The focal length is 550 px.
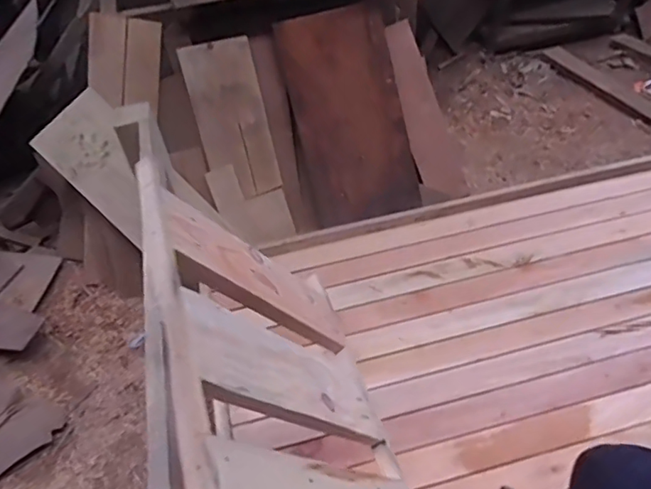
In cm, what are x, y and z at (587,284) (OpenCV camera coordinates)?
(65.4, 10.0, 136.5)

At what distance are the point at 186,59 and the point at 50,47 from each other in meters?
0.805

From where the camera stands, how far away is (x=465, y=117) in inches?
90.25

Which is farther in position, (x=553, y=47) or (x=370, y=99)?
(x=553, y=47)

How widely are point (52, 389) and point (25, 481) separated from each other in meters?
0.259

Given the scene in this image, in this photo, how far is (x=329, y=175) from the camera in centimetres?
181.0

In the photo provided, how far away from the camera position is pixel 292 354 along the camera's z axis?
633mm

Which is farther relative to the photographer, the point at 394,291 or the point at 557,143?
the point at 557,143

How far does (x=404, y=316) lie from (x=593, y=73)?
5.926 ft

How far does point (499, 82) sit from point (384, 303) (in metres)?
1.568

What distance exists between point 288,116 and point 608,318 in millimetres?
1088

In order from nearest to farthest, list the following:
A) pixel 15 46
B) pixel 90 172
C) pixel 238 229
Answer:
pixel 90 172, pixel 238 229, pixel 15 46

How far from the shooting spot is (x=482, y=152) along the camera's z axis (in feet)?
7.020

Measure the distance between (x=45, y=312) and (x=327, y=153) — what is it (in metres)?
1.031

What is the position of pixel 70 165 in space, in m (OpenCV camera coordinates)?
(-0.744, -0.229, 1.591)

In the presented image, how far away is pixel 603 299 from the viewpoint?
4.292ft

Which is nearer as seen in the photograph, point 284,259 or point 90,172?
point 284,259

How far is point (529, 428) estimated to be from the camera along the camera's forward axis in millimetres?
1115

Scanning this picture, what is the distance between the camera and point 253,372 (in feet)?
1.752

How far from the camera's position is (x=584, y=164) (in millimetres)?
2138

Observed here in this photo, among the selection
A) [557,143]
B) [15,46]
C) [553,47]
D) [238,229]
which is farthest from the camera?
[553,47]

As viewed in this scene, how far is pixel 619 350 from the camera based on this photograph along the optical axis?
121.6 cm

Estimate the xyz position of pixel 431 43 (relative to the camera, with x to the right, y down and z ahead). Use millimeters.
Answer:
(482, -920, 2497)
